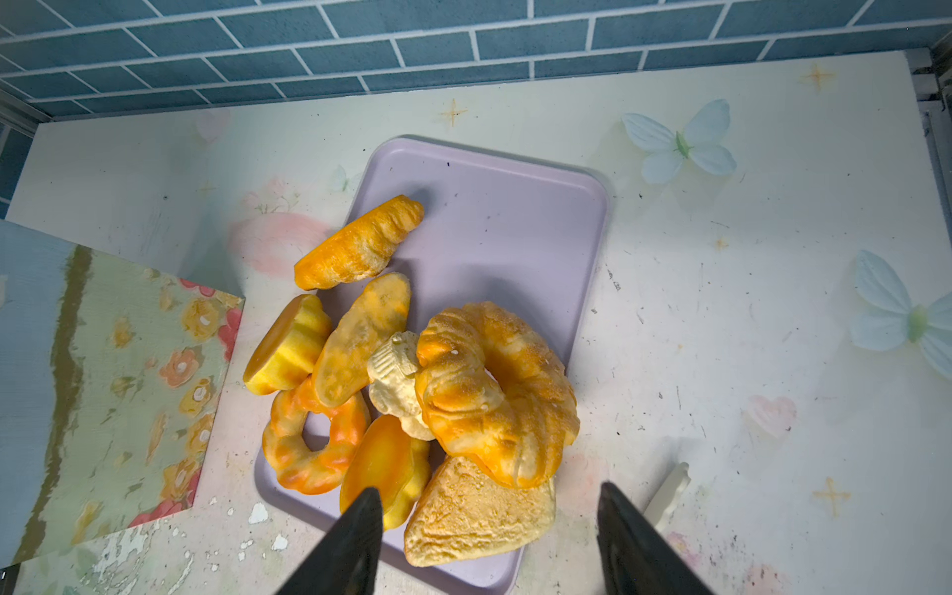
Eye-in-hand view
Checking: how far is the lilac tray seen at (504, 242) from my camera right now (m)? Digits only. 0.352
What's the range from the camera to the pale croissant-like bread seen at (352, 257) (m)? Digits only. 0.310
How long is the pale croissant-like bread seen at (352, 257) in reality (m)? Digits only. 0.140
